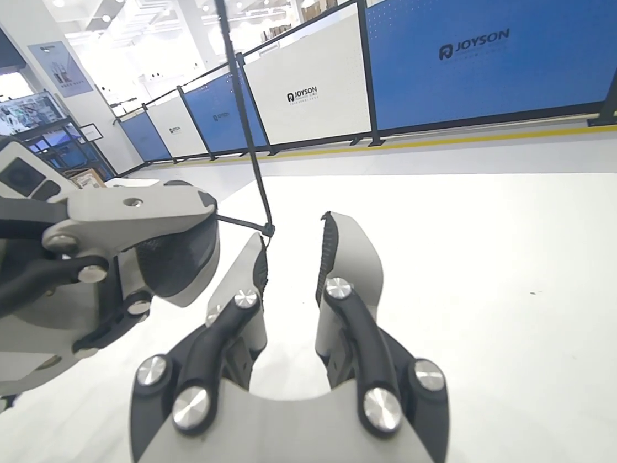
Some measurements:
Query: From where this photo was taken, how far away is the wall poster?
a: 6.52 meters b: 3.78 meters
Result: b
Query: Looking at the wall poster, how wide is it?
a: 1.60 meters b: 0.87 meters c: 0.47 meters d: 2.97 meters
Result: c
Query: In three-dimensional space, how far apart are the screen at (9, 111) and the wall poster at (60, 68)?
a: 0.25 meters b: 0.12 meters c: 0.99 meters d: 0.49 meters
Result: c
